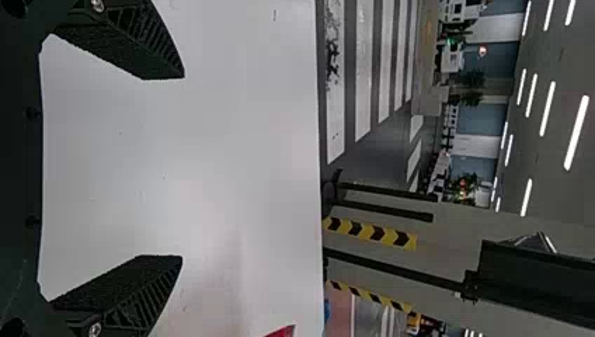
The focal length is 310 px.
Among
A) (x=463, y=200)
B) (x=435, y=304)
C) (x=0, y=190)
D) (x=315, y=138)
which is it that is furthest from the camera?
(x=463, y=200)

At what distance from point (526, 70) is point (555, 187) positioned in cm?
632.0

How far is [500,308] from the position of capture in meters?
2.201

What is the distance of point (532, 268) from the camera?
140.4 centimetres

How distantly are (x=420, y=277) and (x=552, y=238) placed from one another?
60.43 inches

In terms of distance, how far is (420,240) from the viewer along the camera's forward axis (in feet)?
8.069

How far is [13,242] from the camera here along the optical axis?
0.429 feet

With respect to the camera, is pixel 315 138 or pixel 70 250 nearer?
pixel 70 250

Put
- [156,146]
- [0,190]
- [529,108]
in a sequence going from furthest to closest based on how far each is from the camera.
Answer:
[529,108], [156,146], [0,190]

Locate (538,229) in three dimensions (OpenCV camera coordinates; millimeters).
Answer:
(1939, 505, 2429)

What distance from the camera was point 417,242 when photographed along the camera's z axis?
2457mm

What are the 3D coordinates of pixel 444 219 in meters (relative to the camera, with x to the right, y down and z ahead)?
(1.290, 0.465, 2.670)

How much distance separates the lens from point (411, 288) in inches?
98.90

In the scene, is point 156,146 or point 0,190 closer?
point 0,190

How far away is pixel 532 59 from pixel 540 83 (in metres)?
1.906

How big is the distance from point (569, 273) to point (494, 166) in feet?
48.508

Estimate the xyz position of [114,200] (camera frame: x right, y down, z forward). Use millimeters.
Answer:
(-168, 30, 277)

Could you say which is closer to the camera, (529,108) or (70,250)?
(70,250)

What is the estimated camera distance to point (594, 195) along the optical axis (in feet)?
13.399

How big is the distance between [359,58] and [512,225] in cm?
204.5

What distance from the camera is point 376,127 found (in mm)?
4011

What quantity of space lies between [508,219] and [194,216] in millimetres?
2973

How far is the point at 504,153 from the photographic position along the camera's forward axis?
11739 mm
